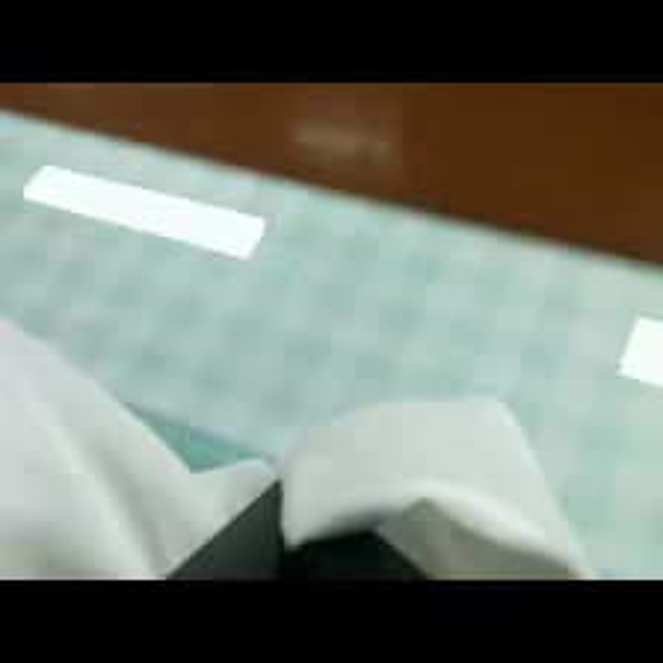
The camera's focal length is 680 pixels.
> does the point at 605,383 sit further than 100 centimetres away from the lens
no
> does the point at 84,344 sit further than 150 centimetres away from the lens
no
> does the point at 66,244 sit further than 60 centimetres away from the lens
yes
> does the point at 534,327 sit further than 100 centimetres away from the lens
no
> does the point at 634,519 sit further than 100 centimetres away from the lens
no
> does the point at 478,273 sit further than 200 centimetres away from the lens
no
